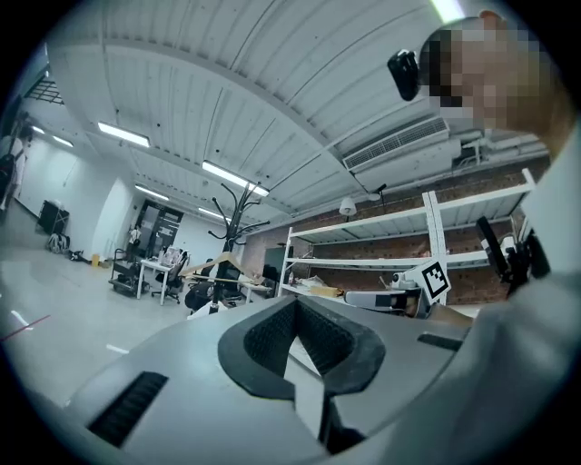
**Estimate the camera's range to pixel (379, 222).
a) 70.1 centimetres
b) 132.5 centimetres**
b

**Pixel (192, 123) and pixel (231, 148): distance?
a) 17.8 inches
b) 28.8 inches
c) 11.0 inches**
b

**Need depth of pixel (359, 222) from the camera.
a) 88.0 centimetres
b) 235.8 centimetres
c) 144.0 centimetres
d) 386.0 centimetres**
c

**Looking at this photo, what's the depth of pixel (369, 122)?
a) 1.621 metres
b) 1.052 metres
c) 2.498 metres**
b

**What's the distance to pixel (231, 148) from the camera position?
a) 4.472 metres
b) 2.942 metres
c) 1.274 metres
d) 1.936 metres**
d

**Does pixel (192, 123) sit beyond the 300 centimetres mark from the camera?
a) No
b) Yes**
a

